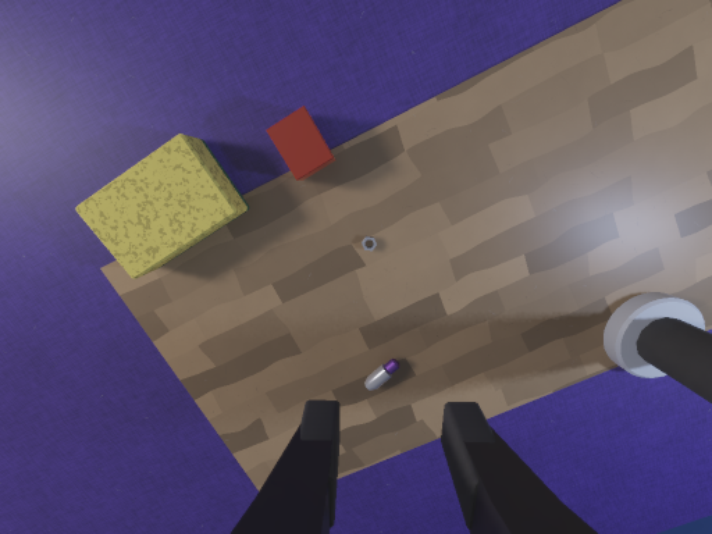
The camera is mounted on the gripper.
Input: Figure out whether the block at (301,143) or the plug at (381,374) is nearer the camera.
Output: The block sits closer.
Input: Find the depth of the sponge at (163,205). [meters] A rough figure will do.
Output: Around 0.28 meters.
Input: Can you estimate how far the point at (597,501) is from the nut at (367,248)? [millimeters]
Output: 437 millimeters or so.
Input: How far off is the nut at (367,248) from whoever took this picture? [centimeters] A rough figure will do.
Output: 32 centimeters from the camera.
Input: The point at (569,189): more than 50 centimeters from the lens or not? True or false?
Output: False.
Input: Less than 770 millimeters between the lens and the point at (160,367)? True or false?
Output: True.
